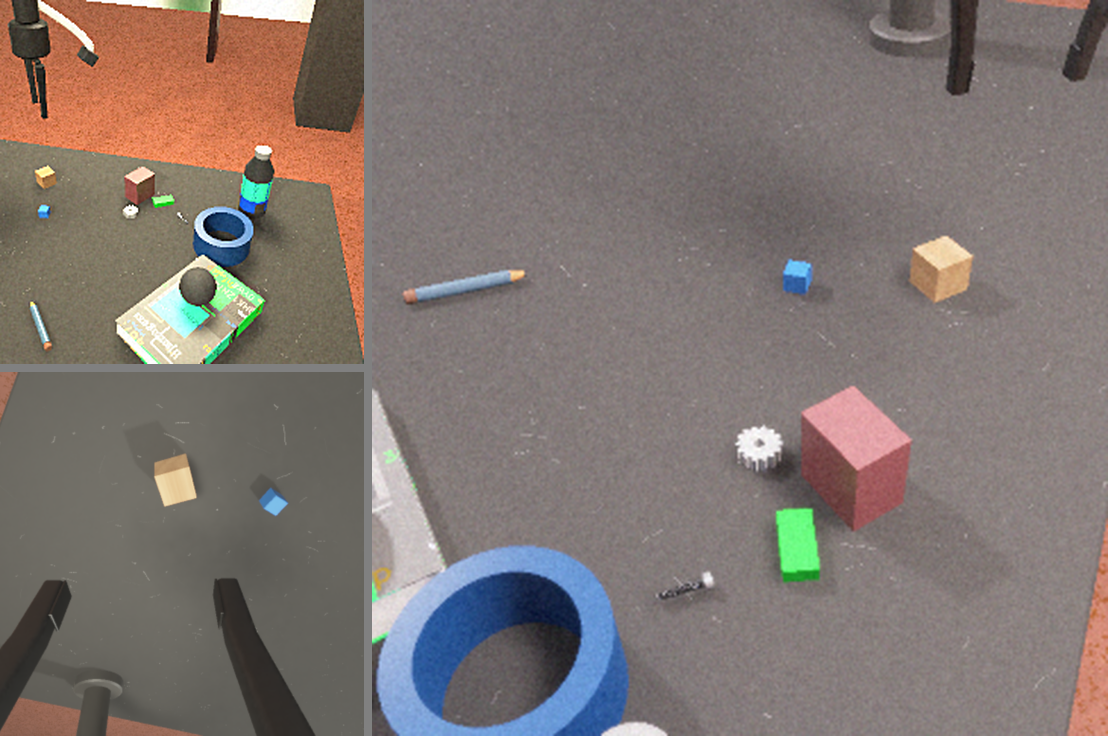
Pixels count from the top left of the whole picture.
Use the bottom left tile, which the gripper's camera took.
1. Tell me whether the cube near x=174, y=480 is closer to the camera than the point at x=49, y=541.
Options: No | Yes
Yes
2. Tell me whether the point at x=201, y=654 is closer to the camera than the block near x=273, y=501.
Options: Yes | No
No
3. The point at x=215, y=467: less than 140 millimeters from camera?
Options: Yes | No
No
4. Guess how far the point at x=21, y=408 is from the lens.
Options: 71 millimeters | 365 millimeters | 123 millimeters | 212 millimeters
212 millimeters
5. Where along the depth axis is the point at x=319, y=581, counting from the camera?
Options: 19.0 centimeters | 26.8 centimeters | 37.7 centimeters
37.7 centimeters
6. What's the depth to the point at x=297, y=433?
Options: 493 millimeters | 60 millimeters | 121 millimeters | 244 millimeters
244 millimeters
